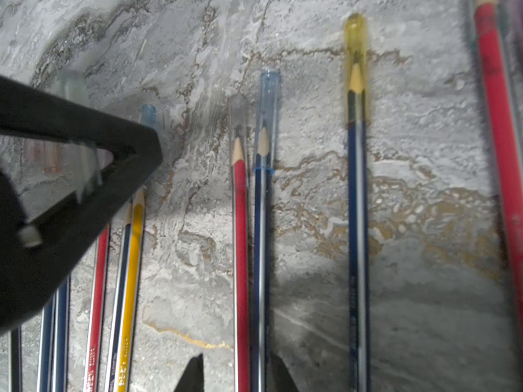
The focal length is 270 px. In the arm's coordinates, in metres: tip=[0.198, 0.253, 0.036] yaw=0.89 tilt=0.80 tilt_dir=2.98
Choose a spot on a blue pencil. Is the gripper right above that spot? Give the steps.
Blue pencil: at (260, 257)
Where the gripper would land: (265, 357)
Gap right in the image ≈ -0.001 m
Gap up in the image ≈ 0.041 m
Image right, in the arm's axes = (cos(yaw), sin(yaw)) = (cos(0.89), sin(0.89)) = (0.629, 0.777)
Image up, in the arm's axes = (-sin(yaw), cos(yaw)) = (-0.777, 0.629)
Move = gap right · image right + gap up · image up = -0.001 · (0.629, 0.777) + 0.041 · (-0.777, 0.629) = (-0.032, 0.025) m
Target = tip + move = (0.198, 0.253) + (-0.032, 0.025) = (0.166, 0.278) m
Length of the move = √((-0.032)² + 0.025²) = 0.041 m
Lined up (within 0.02 m)? 0.041 ≥ 0.02, so no
